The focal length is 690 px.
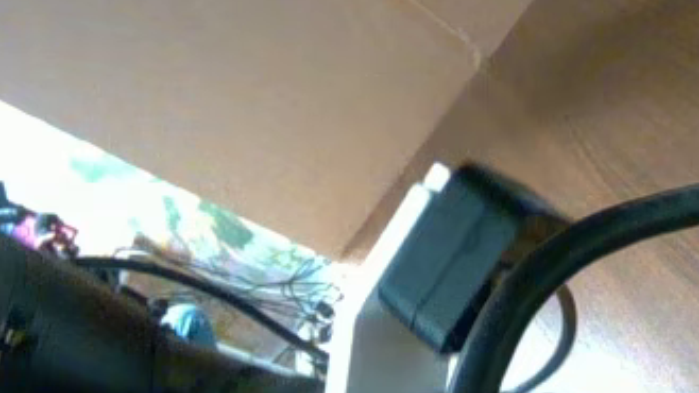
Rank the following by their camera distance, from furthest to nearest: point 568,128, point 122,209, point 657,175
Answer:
point 122,209
point 568,128
point 657,175

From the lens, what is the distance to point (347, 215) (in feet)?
3.549

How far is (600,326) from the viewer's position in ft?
1.937

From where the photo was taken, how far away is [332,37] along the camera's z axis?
0.941m

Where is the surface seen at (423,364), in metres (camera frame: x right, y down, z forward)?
(0.020, 0.044, 0.181)

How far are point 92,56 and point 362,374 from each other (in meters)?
0.840

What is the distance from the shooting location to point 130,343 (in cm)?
19.5

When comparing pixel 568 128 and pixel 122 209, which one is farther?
pixel 122 209

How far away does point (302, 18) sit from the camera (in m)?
0.924

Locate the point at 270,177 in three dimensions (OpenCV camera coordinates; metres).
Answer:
(-0.109, -0.028, 1.034)

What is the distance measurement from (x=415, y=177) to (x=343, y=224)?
0.488 ft

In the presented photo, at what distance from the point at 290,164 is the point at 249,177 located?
60mm

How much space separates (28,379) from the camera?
16.6 centimetres

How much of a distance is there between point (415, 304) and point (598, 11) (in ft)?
2.462

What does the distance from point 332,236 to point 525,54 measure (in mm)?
412

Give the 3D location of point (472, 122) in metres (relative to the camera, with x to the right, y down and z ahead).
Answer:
(0.173, -0.104, 0.947)

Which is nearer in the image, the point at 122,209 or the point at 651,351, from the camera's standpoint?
the point at 651,351

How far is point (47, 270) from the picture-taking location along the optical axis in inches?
7.02

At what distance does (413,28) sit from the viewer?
947mm

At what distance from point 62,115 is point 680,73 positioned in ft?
2.478

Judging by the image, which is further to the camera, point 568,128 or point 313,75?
point 313,75

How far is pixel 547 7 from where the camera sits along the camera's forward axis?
3.010 feet

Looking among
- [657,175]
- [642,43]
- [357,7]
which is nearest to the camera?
[657,175]
